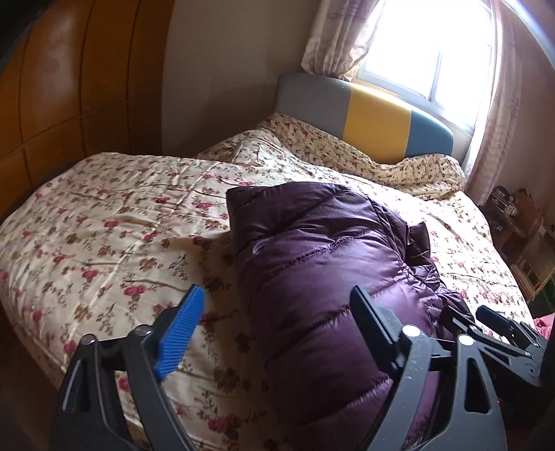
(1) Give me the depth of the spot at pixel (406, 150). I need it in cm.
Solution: 98.3
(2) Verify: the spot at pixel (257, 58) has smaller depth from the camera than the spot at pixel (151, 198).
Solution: no
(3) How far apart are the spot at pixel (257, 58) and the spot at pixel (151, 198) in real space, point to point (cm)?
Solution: 126.8
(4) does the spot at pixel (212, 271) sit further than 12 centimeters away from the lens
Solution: yes
